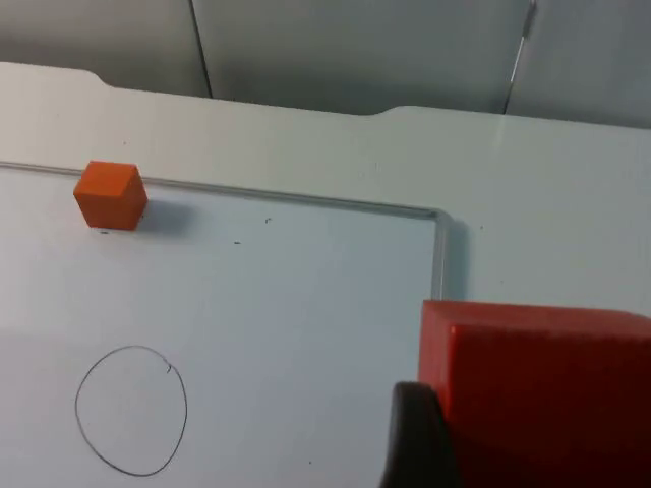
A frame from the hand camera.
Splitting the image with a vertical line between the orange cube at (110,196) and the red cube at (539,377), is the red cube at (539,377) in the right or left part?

Right

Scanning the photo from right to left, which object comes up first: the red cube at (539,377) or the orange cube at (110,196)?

The red cube

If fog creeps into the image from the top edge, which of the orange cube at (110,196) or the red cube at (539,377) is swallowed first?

The orange cube

